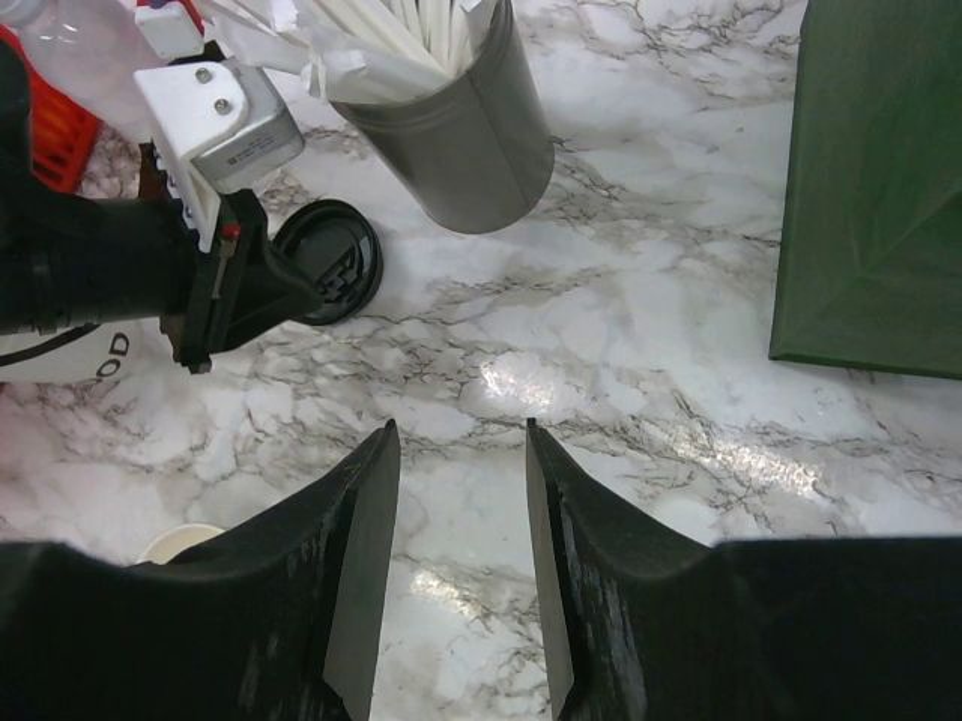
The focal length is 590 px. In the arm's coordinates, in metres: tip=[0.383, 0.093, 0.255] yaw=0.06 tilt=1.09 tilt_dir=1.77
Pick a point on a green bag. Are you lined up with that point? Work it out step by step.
Green bag: pixel (869, 266)
Spot straight below the gripper: (572, 467)
Error right in the image ≈ 0.121 m
Error up in the image ≈ 0.058 m
Image right, in the arm's axes = (cos(yaw), sin(yaw)) = (cos(0.06), sin(0.06)) = (0.998, 0.060)
Image up, in the arm's axes = (-sin(yaw), cos(yaw)) = (-0.060, 0.998)
Move = error right × image right + error up × image up = 0.121 × (0.998, 0.060) + 0.058 × (-0.060, 0.998) = (0.117, 0.065) m
Goal = tip + move = (0.383, 0.093) + (0.117, 0.065) = (0.500, 0.158) m
Length of the move = √(0.117² + 0.065²) = 0.134 m
Lined up (within 0.02 m)? 0.134 ≥ 0.02, so no
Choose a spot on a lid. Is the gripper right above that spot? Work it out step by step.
Lid: pixel (328, 239)
Spot straight below the gripper: (572, 467)
Error right in the image ≈ -0.171 m
Error up in the image ≈ 0.169 m
Image right, in the arm's axes = (cos(yaw), sin(yaw)) = (cos(0.06), sin(0.06)) = (0.998, 0.060)
Image up, in the arm's axes = (-sin(yaw), cos(yaw)) = (-0.060, 0.998)
Move = error right × image right + error up × image up = -0.171 × (0.998, 0.060) + 0.169 × (-0.060, 0.998) = (-0.181, 0.158) m
Goal = tip + move = (0.383, 0.093) + (-0.181, 0.158) = (0.202, 0.251) m
Length of the move = √((-0.181)² + 0.158²) = 0.240 m
Lined up (within 0.02 m)? 0.240 ≥ 0.02, so no
